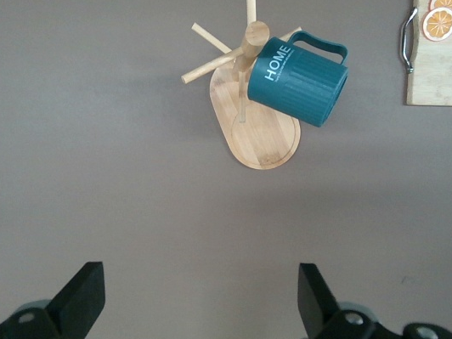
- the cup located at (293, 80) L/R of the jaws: Right
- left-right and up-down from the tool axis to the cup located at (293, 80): 9.0 cm right / 13.1 cm up
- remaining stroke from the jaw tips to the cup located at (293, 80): 21.6 cm
